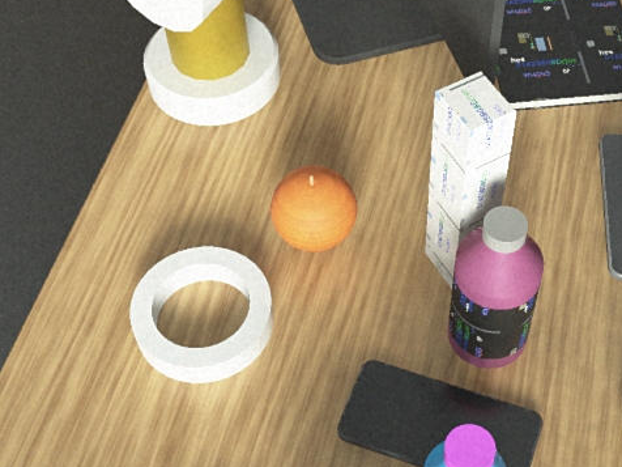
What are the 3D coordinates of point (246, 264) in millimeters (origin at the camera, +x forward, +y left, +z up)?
(841, 51, -25)

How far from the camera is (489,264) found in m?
0.712

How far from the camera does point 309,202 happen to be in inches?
32.49

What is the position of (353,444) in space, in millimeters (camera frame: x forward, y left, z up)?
(771, -31, -154)

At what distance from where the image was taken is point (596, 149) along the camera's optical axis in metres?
0.920

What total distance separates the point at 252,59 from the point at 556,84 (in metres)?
0.278

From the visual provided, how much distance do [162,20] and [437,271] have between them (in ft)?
1.005

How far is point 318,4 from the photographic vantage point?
1.029 m

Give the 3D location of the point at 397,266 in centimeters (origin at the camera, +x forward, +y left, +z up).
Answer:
(86.1, -7.1, -2.7)

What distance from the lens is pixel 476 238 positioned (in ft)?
2.375

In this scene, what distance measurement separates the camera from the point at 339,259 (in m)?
0.868

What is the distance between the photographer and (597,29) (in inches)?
38.92

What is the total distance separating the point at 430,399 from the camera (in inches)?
30.79

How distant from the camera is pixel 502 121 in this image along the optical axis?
69.2 centimetres

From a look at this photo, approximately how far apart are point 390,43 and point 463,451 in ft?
1.597
